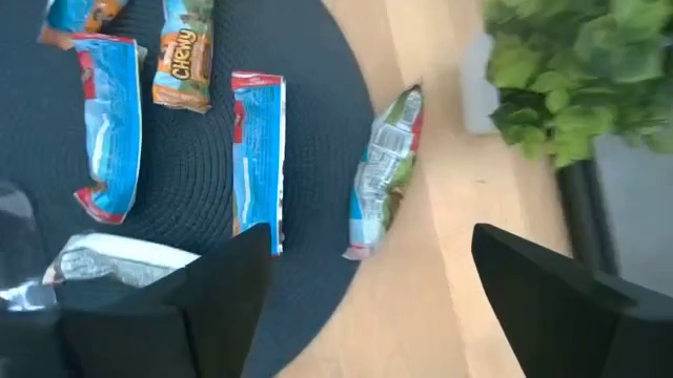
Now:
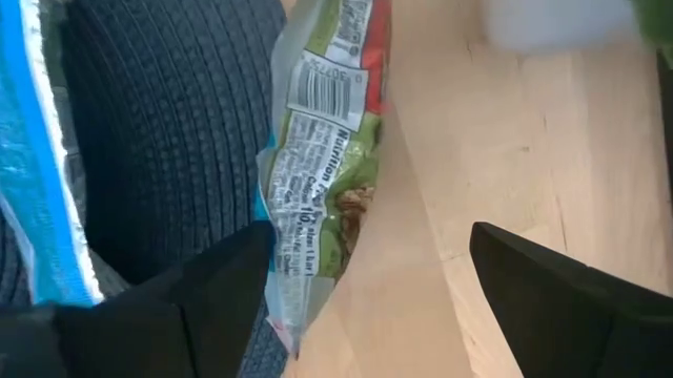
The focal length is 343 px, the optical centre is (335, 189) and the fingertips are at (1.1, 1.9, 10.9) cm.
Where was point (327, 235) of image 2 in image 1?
[385, 207]
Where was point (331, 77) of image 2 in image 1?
[396, 135]
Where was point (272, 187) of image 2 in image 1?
[363, 180]
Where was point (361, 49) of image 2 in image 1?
[412, 125]
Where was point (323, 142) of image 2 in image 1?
[387, 163]
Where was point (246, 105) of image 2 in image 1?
[345, 150]
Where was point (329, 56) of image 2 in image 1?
[397, 126]
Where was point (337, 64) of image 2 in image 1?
[400, 130]
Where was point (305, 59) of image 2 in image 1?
[385, 126]
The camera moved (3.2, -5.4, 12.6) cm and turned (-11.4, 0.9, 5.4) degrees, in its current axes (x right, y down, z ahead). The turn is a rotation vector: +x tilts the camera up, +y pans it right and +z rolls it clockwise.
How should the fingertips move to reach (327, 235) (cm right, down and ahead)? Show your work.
In image 1: (385, 207)
Lens distortion: small
With the camera's turn undone = (385, 207) rotated by (11.4, -0.9, -5.4) degrees = (378, 134)
Disparity in y = 134 - 235 = -101 px
Pixels from centre = 134 - 189 = -55 px
Depth = (focal length × move down - pixels from centre × move ahead) / disparity = (343 × (-5.4) - (-55) × 12.6) / (-101) = (-1852.2 - (-693)) / (-101) = -1159.2 / (-101) = 11.5 cm
Right of the camera = (x - centre x) × depth / focal length = (327 - 335) × 11.5 / 343 = -0.3 cm
Down from the camera = (y - centre y) × depth / focal length = (235 - 189) × 11.5 / 343 = 1.5 cm
Offset = (right, down, depth) - fingertips = (-0.3, 1.5, 11.5) - (1.1, 1.9, 10.9) = (-1.4, -0.4, 0.6) cm
If I closed now, would that point be between the fingertips? maybe
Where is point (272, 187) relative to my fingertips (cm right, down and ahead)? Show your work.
In image 1: (363, 180)
Lens distortion: small
With the camera's turn undone = (363, 180) rotated by (11.4, -0.9, -5.4) degrees = (354, 108)
Disparity in x = 354 - 272 = 82 px
Pixels from centre = 354 - 335 = 19 px
Depth = (focal length × move right - pixels from centre × move ahead) / disparity = (343 × 3.2 - 19 × 12.6) / 82 = (1097.6 - 239.4) / 82 = 858.2 / 82 = 10.5 cm
Right of the camera = (x - centre x) × depth / focal length = (272 - 335) × 10.5 / 343 = -1.9 cm
Down from the camera = (y - centre y) × depth / focal length = (187 - 189) × 10.5 / 343 = -0.1 cm
Offset = (right, down, depth) - fingertips = (-1.9, -0.1, 10.5) - (1.1, 1.9, 10.9) = (-3.0, -2.0, -0.4) cm
If I closed now, would that point be between the fingertips? no
